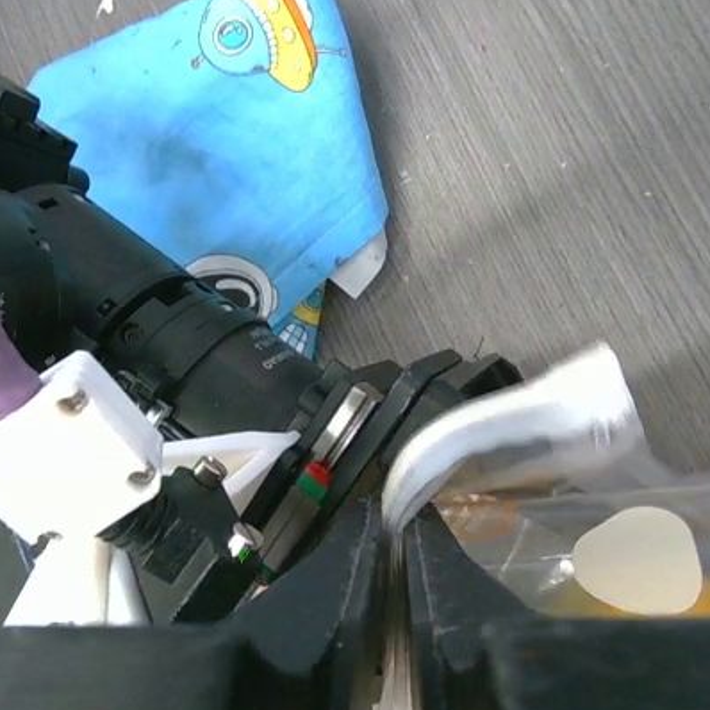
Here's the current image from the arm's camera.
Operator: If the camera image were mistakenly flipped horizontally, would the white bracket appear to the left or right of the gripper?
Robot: Right.
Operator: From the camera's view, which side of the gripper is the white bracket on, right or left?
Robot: Left.
